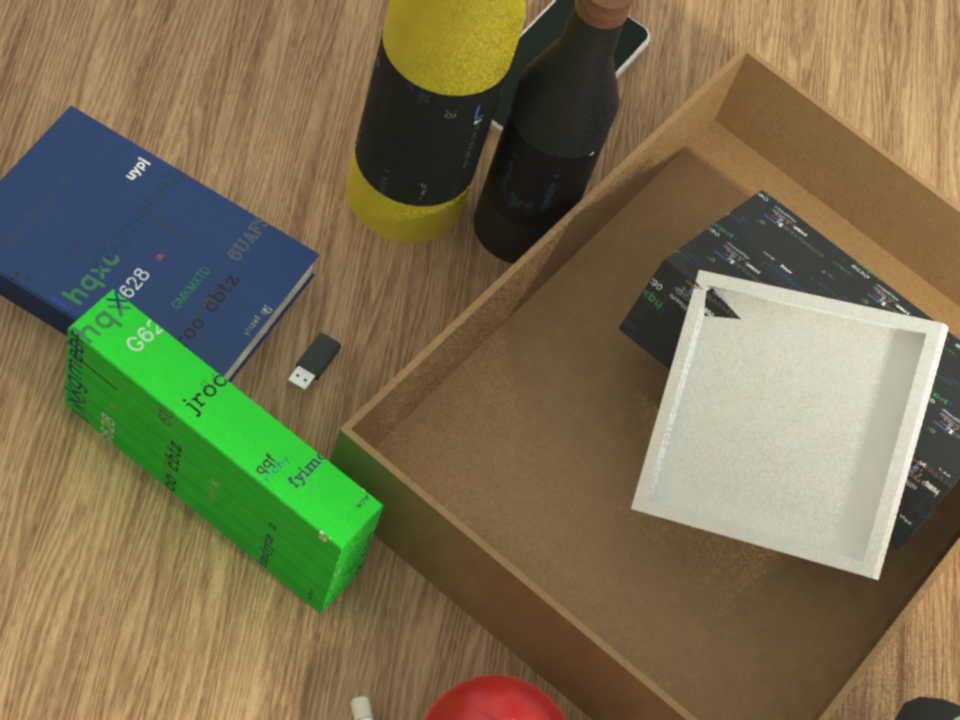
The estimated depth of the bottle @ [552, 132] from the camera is 1.17m.
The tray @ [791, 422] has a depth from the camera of 1.12m.
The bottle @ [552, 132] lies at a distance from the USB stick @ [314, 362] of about 0.20m.
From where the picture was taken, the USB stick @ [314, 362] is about 1.21m away.
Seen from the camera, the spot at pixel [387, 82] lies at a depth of 1.16m.
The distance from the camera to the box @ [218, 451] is 1.08m.
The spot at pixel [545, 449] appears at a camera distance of 1.21m.
